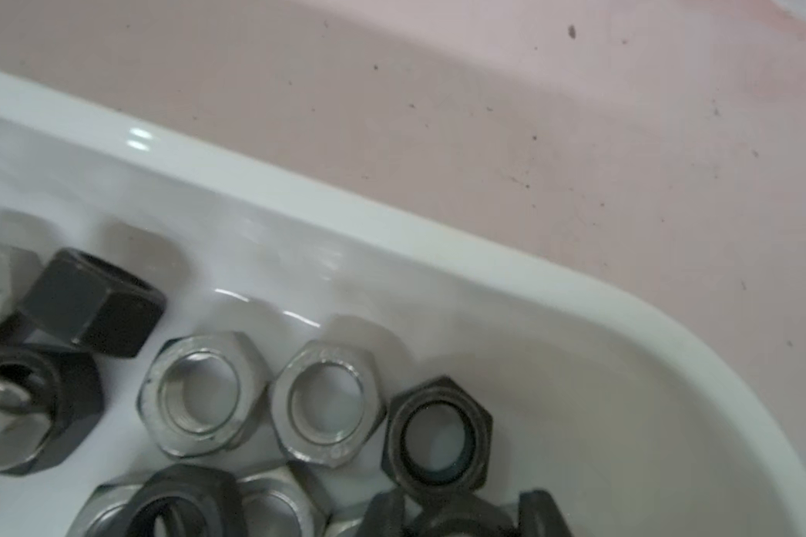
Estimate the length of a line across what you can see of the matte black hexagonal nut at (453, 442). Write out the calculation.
Physical span ≈ 2.3 cm
Endpoints: (386, 433), (490, 448)
Span in pixels = √((490 - 386)² + (448 - 433)²) = 105 px
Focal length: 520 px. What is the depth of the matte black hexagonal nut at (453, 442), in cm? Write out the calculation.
Depth = focal length × physical span / span in pixels = 520 × 2.3 / 105 = 11.4 cm
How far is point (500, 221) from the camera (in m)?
0.141
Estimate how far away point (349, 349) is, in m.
0.123
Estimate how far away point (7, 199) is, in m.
0.128
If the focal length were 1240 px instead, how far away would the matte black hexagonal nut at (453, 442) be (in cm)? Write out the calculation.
Depth = focal length × physical span / span in pixels = 1240 × 2.3 / 105 = 27.2 cm
